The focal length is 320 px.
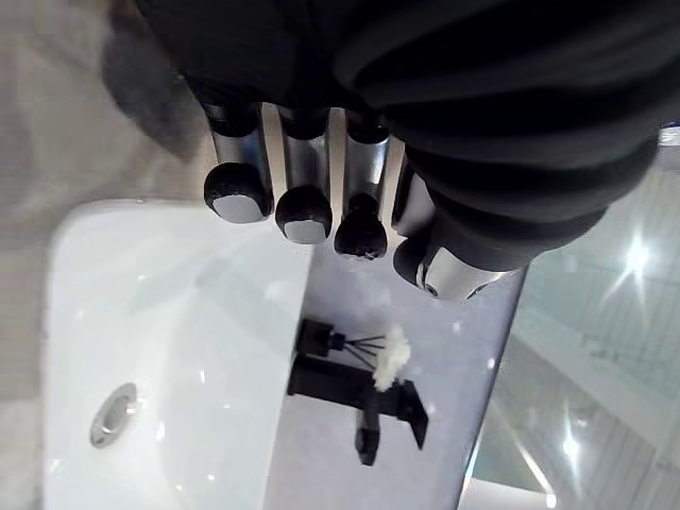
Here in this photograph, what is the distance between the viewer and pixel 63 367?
0.21m

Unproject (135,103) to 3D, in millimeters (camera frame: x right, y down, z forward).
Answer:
(-113, -86, 170)

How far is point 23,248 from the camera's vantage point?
152 mm

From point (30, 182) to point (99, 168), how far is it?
0.103 ft

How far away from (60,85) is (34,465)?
23.2cm

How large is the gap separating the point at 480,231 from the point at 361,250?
51 mm

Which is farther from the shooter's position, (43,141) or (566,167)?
(43,141)

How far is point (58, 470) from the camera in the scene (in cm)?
22.9

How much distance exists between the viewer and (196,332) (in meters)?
0.34

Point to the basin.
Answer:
(139, 340)

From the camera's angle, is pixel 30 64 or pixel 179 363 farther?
pixel 179 363

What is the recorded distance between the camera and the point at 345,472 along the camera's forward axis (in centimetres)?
53.1

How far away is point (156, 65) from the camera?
172 millimetres

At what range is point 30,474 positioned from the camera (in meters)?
0.20

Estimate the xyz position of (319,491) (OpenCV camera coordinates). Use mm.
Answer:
(-50, 369, 527)

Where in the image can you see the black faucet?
(361,404)

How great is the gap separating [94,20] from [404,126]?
0.16m

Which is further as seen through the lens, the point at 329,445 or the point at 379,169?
the point at 329,445

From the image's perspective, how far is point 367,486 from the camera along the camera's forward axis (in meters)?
0.54
